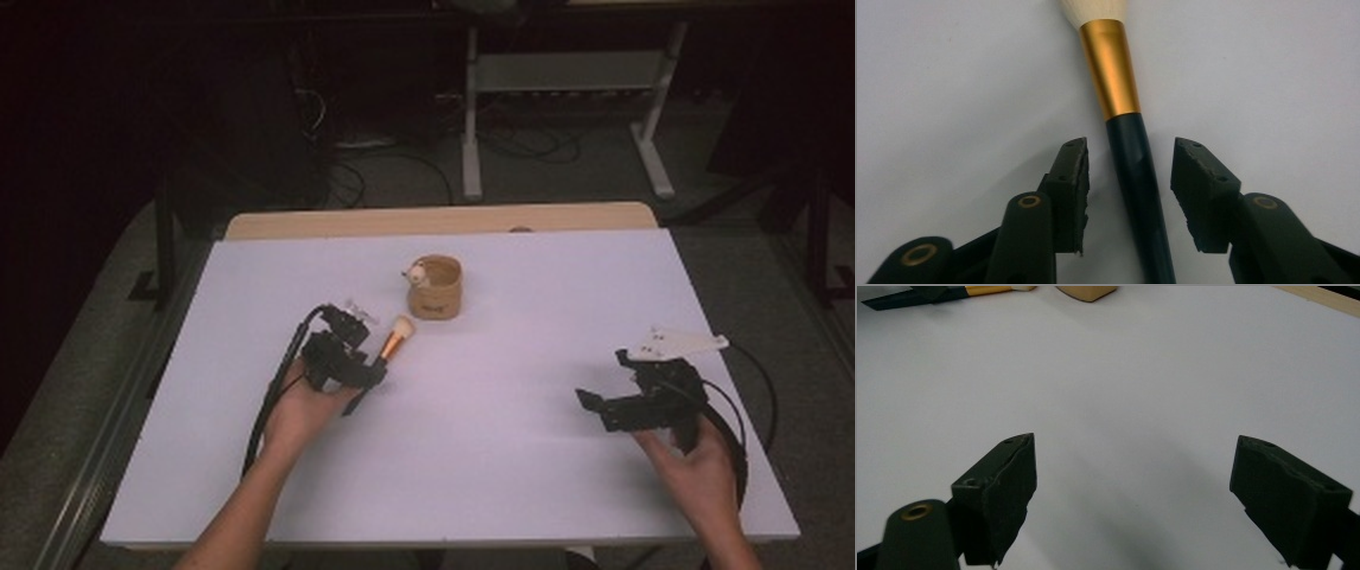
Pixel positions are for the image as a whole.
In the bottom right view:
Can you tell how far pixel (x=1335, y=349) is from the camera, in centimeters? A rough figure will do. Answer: 24 centimeters
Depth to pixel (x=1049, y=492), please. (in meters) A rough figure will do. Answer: 0.16 meters
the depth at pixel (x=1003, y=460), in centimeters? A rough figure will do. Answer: 8 centimeters
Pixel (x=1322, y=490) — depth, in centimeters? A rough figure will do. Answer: 6 centimeters
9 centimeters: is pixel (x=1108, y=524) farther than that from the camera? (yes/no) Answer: yes
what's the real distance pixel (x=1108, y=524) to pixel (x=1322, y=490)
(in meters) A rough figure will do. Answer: 0.11 meters
